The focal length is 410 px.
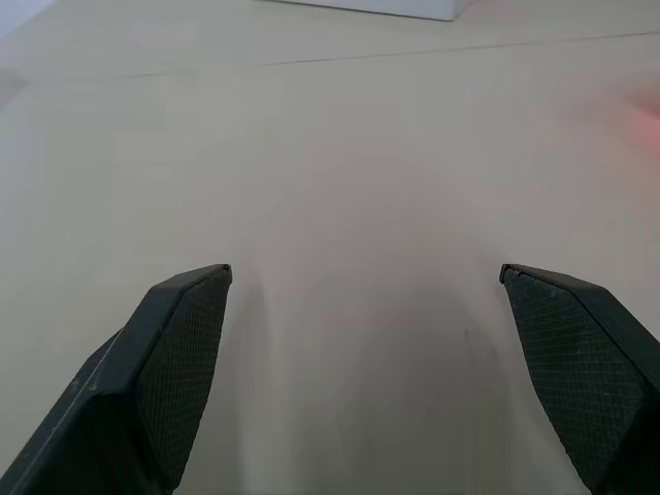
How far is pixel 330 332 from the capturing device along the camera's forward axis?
11.3 centimetres

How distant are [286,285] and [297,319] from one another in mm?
13

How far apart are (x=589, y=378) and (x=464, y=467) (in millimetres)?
34

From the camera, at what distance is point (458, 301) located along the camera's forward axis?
0.114m

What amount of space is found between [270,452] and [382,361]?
1.36 inches

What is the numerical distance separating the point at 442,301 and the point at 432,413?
32 mm

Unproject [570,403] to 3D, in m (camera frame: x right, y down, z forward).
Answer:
(0.043, 0.028, 0.073)

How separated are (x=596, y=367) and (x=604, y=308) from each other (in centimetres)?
1.0

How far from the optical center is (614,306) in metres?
0.070

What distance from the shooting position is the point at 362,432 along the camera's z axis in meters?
0.094

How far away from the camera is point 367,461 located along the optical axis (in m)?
0.089

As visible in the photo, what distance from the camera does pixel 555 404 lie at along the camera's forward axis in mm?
77

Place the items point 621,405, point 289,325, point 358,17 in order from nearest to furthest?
point 621,405 → point 289,325 → point 358,17

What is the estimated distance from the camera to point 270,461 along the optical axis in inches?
3.56

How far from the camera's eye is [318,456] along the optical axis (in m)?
0.091

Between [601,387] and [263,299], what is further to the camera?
[263,299]

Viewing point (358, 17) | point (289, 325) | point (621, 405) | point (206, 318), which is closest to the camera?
point (621, 405)

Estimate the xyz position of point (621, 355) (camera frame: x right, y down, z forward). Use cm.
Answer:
(4.4, 1.6, 6.1)

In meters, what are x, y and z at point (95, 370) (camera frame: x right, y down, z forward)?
(-0.035, 0.018, 0.060)

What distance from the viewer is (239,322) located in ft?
0.383

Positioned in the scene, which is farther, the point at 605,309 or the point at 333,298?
the point at 333,298

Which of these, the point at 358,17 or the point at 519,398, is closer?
the point at 519,398
